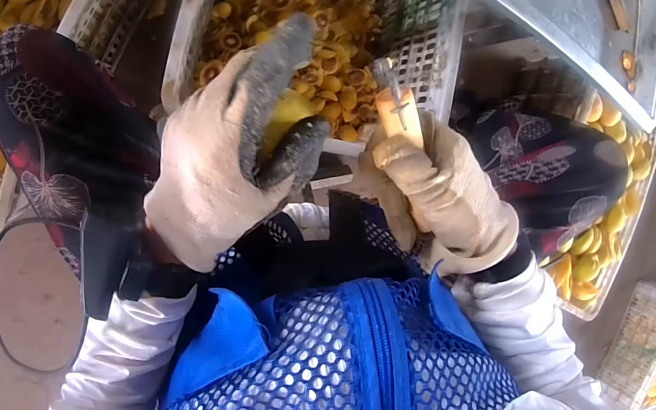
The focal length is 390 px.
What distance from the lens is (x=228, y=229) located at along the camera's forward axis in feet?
0.76

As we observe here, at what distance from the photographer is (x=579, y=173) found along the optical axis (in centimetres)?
37.3

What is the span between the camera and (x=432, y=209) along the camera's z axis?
0.24 meters

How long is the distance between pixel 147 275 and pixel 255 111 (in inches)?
4.74

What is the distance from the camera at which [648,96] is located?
406 mm

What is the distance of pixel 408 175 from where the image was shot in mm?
237

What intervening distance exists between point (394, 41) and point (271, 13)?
221 millimetres

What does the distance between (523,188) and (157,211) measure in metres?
0.36

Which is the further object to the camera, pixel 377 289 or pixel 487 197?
pixel 487 197

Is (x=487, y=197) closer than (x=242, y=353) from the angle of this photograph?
No

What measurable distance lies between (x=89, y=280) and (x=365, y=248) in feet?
0.66

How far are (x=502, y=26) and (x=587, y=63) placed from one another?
0.12 m

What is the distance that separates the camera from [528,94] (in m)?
0.77

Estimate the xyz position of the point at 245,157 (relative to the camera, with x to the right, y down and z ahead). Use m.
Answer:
(-0.044, -0.025, 0.202)

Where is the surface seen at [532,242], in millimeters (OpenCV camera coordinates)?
(225, 43, 387)

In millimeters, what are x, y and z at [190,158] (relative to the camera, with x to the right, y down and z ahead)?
(-75, -25, 203)

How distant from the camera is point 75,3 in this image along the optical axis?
12.77 inches

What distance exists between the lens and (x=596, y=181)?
367 millimetres

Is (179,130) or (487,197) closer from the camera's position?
(179,130)

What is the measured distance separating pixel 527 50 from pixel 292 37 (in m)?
0.93

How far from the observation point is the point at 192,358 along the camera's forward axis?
24.3cm
